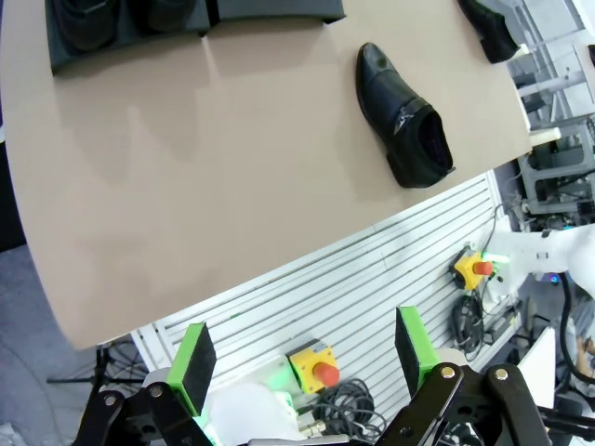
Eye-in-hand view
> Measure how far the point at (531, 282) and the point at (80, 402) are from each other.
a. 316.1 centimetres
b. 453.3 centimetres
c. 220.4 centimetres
a. 316.1 centimetres
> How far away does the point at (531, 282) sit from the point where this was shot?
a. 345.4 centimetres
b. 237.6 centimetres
b. 237.6 centimetres
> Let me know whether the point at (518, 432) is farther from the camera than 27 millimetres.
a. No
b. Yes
b. Yes
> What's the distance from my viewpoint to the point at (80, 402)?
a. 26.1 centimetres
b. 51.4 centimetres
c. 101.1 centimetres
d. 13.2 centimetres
c. 101.1 centimetres
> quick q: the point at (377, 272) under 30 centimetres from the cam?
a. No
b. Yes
a. No
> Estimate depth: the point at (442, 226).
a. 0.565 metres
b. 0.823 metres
b. 0.823 metres
